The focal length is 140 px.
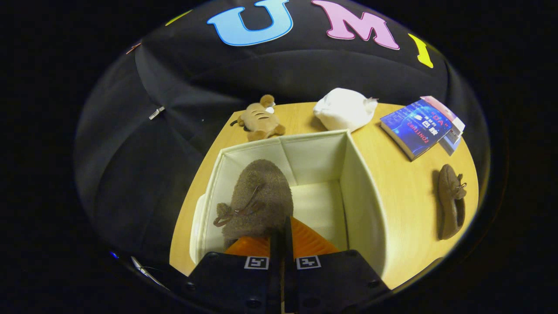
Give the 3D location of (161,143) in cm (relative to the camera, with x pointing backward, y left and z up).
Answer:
(-54.7, 64.1, 11.7)

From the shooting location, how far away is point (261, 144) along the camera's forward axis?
0.201 m

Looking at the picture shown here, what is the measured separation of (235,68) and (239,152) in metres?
0.524

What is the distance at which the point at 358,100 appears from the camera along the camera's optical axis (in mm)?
304

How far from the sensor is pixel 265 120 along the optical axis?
0.428m

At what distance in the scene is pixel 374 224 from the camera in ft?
0.360

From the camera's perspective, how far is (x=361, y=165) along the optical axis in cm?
14.4

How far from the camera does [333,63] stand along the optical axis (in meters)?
0.398

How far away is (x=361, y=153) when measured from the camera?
1.108ft

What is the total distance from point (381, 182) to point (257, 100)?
63.1 cm

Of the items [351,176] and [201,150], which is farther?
[201,150]

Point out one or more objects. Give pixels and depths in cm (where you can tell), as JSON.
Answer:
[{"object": "tan striped plush toy", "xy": [260, 119], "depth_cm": 42.8}, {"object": "white plush toy", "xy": [344, 109], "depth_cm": 30.8}, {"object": "brown fuzzy shoe", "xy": [260, 198]}, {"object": "open storage box", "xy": [357, 183], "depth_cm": 16.8}, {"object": "blue book", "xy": [416, 126]}, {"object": "wooden table", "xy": [400, 196], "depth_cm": 23.9}]

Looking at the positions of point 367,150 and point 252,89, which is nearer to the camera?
point 367,150

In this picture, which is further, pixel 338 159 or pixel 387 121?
pixel 387 121

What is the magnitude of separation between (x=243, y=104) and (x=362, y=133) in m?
0.567

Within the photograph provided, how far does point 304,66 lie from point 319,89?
0.443 feet

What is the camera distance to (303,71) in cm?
45.6

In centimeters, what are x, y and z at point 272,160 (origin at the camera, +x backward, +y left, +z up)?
(-22.9, 1.6, 0.4)
